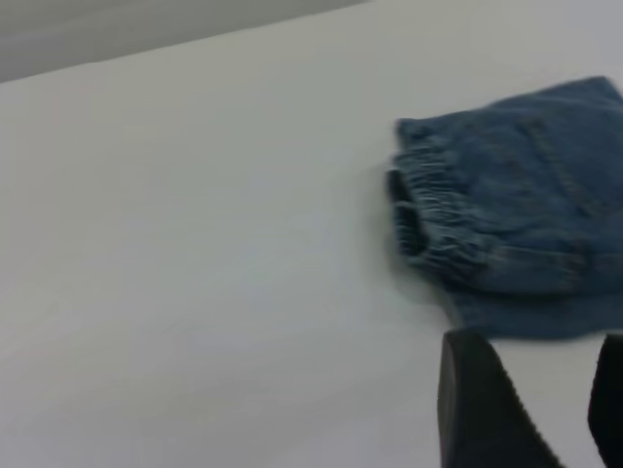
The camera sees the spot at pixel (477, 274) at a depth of 45.6 cm.
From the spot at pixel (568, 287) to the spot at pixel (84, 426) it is 36.9 cm.
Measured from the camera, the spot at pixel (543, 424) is 42.7 cm away.
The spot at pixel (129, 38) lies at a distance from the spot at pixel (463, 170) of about 42.6 cm.
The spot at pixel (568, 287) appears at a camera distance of 46.0 cm.
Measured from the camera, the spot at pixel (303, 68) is 66.2 cm away.
